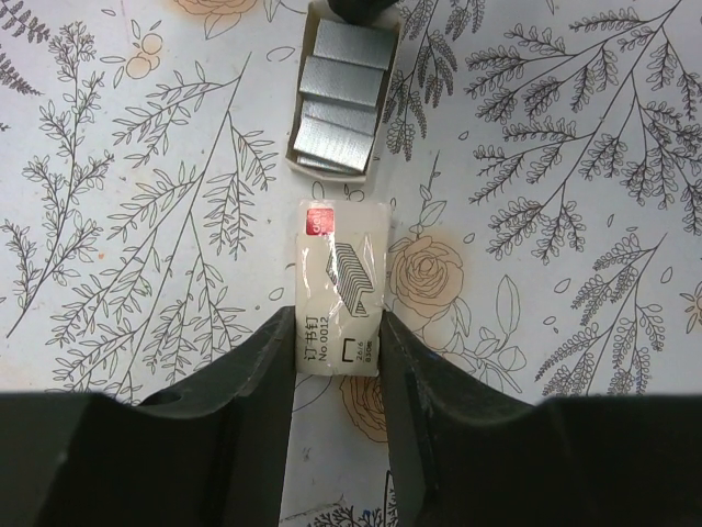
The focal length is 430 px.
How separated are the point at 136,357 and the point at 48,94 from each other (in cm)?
10.5

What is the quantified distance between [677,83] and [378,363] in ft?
0.49

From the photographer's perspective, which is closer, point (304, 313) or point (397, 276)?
point (304, 313)

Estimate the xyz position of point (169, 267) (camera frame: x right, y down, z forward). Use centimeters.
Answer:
(-6.3, 0.0, 15.6)

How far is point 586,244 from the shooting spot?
0.15 m

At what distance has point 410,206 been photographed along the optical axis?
0.507 feet

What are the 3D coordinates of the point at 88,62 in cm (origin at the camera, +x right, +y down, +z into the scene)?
(-9.7, -7.8, 16.2)

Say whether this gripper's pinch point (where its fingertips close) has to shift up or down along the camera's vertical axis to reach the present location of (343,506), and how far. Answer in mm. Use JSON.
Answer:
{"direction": "down", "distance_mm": 66}

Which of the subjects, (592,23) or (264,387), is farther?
(592,23)

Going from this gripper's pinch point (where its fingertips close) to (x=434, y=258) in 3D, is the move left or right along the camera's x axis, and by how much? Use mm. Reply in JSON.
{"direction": "right", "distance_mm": 34}

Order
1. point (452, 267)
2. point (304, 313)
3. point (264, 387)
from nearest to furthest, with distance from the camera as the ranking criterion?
point (264, 387)
point (304, 313)
point (452, 267)

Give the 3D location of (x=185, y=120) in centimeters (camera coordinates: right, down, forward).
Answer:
(-5.8, -5.5, 15.9)

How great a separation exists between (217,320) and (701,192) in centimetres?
17.9

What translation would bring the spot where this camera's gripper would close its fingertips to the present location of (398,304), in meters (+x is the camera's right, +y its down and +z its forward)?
(0.021, -0.005, 0.003)

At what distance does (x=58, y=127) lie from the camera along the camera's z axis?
0.529 ft

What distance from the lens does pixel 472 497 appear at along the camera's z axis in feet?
0.16

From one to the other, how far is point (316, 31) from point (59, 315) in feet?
0.45

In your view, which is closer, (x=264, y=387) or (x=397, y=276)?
(x=264, y=387)

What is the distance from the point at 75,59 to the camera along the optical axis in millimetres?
162

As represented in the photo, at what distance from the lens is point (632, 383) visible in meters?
0.15

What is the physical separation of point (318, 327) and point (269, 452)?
51 mm

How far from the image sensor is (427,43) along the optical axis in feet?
0.52

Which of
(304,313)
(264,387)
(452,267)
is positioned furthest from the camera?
(452,267)

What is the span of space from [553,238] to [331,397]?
0.10m

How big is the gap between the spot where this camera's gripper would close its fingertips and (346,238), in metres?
0.03

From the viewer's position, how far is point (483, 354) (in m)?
0.15

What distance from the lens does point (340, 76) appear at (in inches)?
5.64
